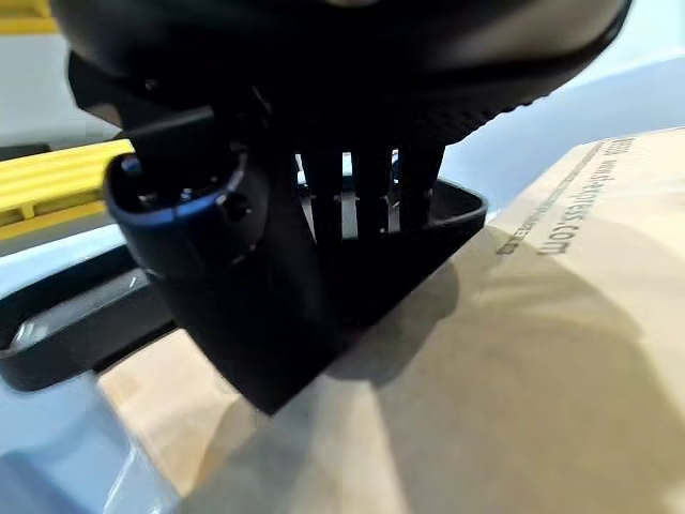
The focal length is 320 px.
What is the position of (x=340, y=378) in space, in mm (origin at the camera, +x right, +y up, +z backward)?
(0, -23, -66)

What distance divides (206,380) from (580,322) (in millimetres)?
133

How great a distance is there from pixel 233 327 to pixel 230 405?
6.8 cm

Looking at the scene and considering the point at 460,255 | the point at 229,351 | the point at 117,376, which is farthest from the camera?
the point at 117,376

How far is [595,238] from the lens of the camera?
0.276 ft

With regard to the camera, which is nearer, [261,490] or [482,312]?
[261,490]

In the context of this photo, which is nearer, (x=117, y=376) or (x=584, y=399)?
(x=584, y=399)

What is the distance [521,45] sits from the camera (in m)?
0.047

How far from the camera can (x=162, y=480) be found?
0.320ft

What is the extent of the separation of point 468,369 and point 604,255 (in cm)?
4.8

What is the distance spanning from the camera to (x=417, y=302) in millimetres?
82

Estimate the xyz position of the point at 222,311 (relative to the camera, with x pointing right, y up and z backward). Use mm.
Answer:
(-23, -9, -62)

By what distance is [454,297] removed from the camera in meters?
0.077

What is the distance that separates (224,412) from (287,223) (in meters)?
0.086

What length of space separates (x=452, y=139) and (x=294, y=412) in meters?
0.065

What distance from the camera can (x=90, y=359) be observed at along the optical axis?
0.178 meters

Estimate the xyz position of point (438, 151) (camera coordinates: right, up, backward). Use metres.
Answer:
(0.027, 0.032, -0.090)

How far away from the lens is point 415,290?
8.8cm

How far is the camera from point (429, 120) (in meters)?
0.060

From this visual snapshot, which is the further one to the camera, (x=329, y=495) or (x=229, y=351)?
(x=229, y=351)

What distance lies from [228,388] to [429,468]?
3.92 inches

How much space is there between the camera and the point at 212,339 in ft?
0.218

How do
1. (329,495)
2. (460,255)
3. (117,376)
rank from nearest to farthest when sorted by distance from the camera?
1. (329,495)
2. (460,255)
3. (117,376)
